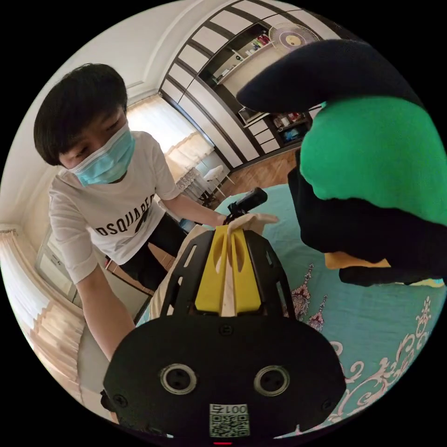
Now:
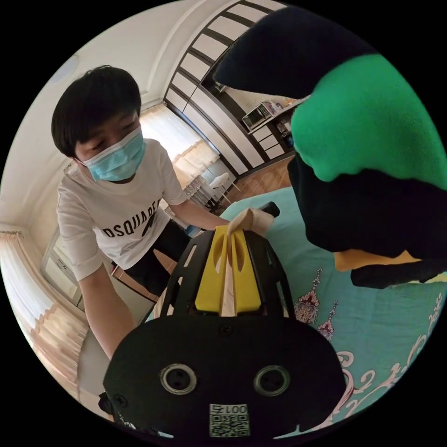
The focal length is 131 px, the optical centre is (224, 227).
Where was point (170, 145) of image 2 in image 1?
[164, 136]
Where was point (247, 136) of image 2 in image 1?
[242, 129]
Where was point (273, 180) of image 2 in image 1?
[267, 174]
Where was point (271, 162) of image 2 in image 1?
[266, 156]
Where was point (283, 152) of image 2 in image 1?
[278, 147]
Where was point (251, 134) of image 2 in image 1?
[247, 127]
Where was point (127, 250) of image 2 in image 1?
[121, 245]
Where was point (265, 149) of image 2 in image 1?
[261, 143]
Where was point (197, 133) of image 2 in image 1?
[192, 125]
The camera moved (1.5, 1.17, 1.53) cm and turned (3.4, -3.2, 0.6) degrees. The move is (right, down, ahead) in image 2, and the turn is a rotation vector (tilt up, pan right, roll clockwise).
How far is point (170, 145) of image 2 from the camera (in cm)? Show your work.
In image 1: (164, 136)
Lens distortion: too large to triangulate
Estimated depth: about 267.7 cm
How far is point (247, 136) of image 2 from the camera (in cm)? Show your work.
In image 1: (242, 129)
Lens distortion: too large to triangulate
Estimated depth: about 242.2 cm
